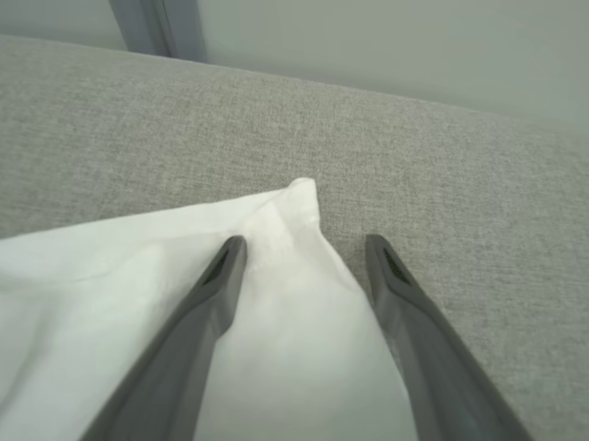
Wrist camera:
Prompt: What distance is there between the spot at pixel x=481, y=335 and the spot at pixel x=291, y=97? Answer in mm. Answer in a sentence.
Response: The segment joining the spot at pixel x=481, y=335 and the spot at pixel x=291, y=97 has a length of 130 mm.

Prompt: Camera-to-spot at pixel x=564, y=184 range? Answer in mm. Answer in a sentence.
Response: In this image, the depth of the spot at pixel x=564, y=184 is roughly 150 mm.

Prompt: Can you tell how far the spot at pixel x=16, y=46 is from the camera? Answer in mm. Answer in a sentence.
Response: The z-distance from the camera to the spot at pixel x=16, y=46 is 138 mm.

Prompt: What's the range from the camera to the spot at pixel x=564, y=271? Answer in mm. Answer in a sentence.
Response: By my estimate, the spot at pixel x=564, y=271 is 126 mm from the camera.

